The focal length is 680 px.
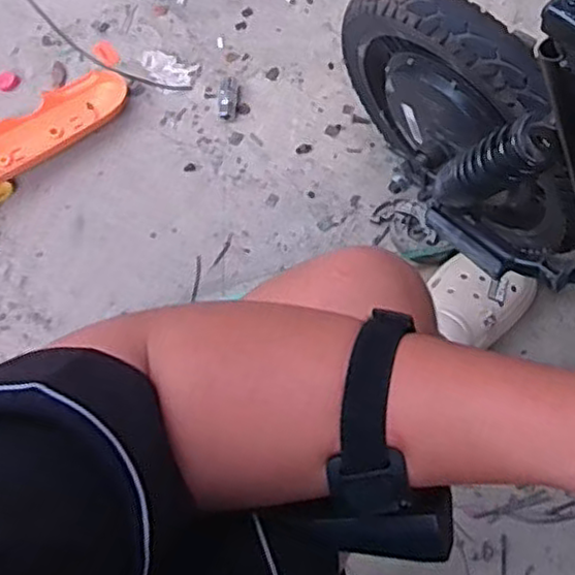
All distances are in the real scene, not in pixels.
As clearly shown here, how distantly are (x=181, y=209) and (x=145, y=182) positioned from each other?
0.075 meters

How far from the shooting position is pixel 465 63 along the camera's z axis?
2.014ft

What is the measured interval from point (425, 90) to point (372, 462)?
513 mm

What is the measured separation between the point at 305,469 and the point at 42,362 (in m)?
0.122

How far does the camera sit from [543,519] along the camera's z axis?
2.889ft

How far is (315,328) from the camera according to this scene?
0.345 m

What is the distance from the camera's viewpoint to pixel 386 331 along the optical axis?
345 millimetres

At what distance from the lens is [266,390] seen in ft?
1.090

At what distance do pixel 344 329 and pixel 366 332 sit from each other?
1.1 centimetres

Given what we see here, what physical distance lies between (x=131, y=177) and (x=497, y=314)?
59.7cm

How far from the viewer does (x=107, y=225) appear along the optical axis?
108.9cm

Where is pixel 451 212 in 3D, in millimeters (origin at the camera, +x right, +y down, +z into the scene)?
(182, -82, 733)

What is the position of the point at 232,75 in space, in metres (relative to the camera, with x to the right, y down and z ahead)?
(-0.090, -0.353, 1.125)

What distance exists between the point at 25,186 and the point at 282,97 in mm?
407

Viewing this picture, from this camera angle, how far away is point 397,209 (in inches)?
38.82

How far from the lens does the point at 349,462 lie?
0.332 metres

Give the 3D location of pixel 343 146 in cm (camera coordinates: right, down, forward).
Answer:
(8.8, -22.3, 105.9)

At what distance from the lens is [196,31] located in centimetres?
116.5
